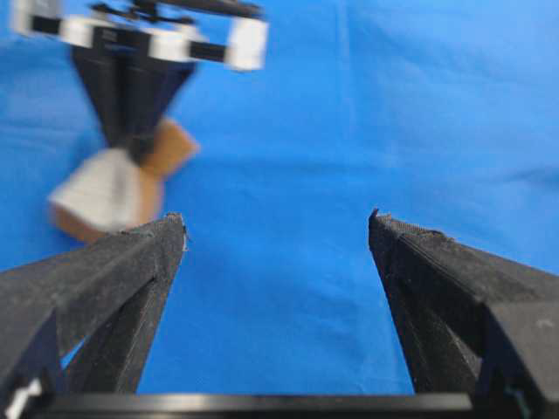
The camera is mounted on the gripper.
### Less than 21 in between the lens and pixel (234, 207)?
yes

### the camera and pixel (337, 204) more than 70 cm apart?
no

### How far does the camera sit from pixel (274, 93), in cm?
Roughly 42.8 cm from the viewpoint.

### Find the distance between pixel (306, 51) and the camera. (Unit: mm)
About 459 mm.

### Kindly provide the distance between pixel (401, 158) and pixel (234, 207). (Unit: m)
Just about 0.126 m.

